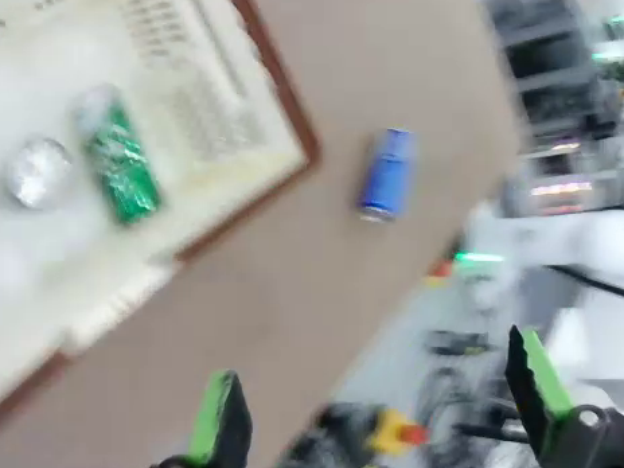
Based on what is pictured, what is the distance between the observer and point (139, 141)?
47.7 cm

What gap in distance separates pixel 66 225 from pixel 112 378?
0.521ft

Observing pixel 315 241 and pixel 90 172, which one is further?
pixel 315 241

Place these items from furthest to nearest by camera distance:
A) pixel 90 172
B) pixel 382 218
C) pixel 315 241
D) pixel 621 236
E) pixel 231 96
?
pixel 621 236 → pixel 382 218 → pixel 315 241 → pixel 90 172 → pixel 231 96

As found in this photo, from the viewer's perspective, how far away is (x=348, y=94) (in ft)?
2.26

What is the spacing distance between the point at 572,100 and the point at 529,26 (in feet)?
1.73

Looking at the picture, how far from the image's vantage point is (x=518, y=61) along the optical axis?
282.5 cm

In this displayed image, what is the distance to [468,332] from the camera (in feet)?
3.75

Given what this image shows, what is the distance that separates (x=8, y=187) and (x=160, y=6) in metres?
0.22

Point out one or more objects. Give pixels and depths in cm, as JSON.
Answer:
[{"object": "Shopping basket", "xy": [249, 124], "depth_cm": 40.4}]

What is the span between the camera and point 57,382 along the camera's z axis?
0.41m

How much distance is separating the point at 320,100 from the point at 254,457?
0.48 metres

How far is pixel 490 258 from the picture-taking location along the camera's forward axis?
1.06 metres

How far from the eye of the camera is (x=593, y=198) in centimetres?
282.3

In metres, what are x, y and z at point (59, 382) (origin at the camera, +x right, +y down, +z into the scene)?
(-0.248, 0.142, 0.416)

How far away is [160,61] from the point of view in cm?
44.8

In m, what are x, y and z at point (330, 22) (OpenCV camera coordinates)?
(0.022, -0.309, 0.665)

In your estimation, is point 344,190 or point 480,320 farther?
point 480,320
